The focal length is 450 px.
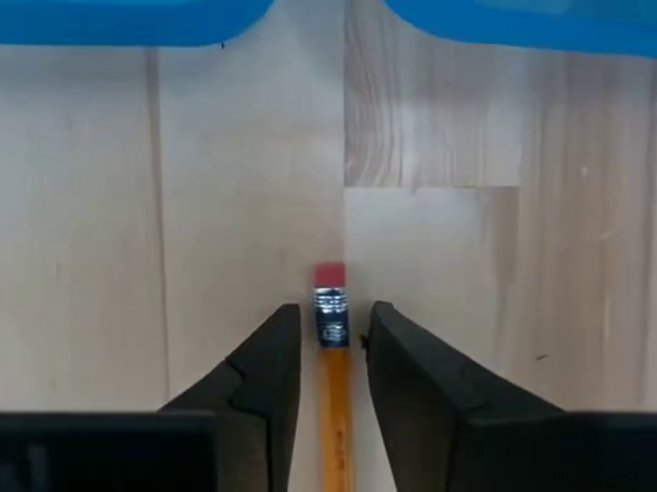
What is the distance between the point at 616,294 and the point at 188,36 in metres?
0.121

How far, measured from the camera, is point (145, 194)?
10.0cm

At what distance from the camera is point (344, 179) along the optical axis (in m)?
0.106

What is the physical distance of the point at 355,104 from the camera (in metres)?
0.105

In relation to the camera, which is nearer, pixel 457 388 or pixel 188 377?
pixel 457 388

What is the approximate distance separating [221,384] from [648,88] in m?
0.123

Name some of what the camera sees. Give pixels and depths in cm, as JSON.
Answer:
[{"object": "desk", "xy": [55, 205], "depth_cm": 9.7}]

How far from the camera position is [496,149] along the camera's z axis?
0.111 metres

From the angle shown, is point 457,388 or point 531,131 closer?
point 457,388

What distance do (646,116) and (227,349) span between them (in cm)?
11.8

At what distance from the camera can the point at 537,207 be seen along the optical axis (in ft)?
0.372

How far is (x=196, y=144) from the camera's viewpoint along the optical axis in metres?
0.101

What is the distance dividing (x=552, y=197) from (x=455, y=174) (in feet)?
0.084

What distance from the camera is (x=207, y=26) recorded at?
0.304 ft

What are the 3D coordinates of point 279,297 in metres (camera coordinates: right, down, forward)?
(-0.012, 0.012, 0.106)

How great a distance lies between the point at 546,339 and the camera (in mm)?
116

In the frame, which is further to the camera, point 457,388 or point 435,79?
point 435,79

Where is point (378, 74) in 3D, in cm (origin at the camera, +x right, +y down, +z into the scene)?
(1.1, -4.0, 10.6)
